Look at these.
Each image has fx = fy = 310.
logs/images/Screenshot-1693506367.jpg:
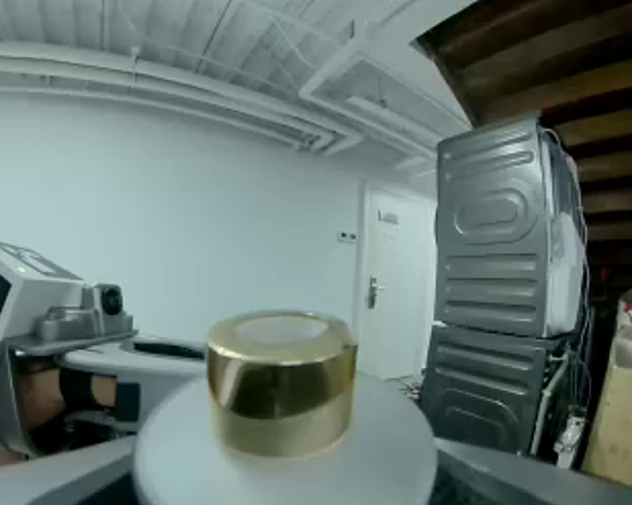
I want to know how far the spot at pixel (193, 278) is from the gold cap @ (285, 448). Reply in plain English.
I'd say 2.24 meters.
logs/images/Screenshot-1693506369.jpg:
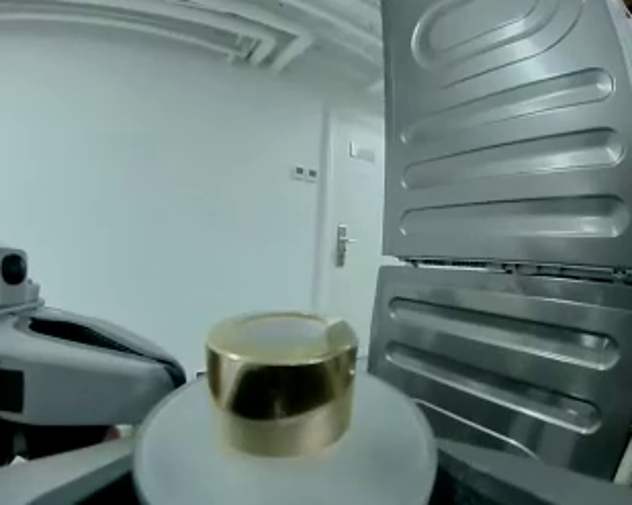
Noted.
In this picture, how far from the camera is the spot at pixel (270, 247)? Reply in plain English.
Roughly 2.10 meters from the viewpoint.
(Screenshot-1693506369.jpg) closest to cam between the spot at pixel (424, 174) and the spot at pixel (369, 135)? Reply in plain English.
The spot at pixel (424, 174) is nearer.
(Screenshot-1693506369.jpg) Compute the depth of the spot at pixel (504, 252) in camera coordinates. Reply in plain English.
0.45 meters.
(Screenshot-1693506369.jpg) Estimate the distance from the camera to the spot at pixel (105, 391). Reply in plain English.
Its depth is about 0.10 meters.
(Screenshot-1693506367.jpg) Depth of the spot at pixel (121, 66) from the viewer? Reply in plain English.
1.53 meters or so.
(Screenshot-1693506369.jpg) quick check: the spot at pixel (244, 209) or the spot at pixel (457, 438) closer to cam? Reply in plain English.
The spot at pixel (457, 438), I think.
